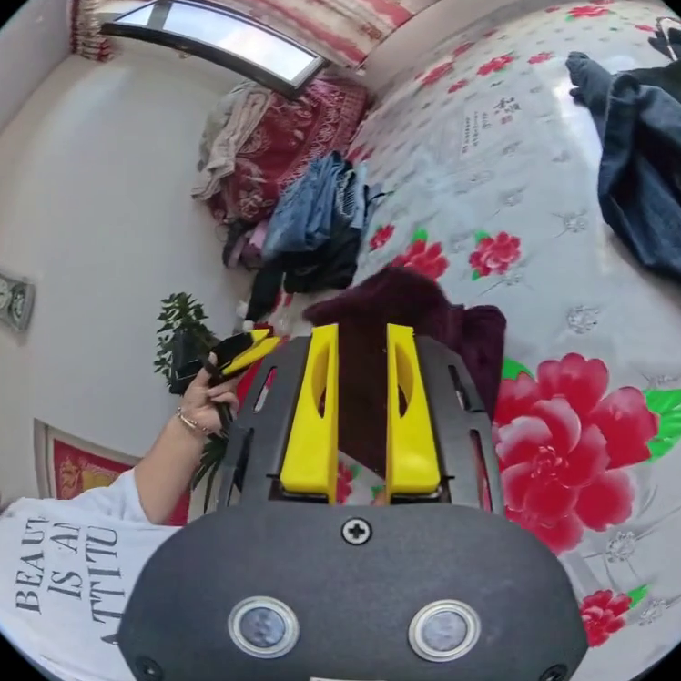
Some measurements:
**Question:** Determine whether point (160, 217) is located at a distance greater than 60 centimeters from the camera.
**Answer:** yes

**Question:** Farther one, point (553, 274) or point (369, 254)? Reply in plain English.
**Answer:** The farther one is point (369, 254).

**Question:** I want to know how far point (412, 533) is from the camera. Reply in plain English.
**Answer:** It's roughly 4.3 centimeters from the lens.

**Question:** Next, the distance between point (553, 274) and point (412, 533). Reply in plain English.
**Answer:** I get 33.3 centimeters.

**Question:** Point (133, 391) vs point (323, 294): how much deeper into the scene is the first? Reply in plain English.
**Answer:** About 47.7 centimeters.

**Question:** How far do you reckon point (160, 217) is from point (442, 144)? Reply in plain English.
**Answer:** The distance is about 152.3 centimeters.

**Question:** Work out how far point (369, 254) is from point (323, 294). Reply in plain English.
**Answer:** approx 18.4 centimeters

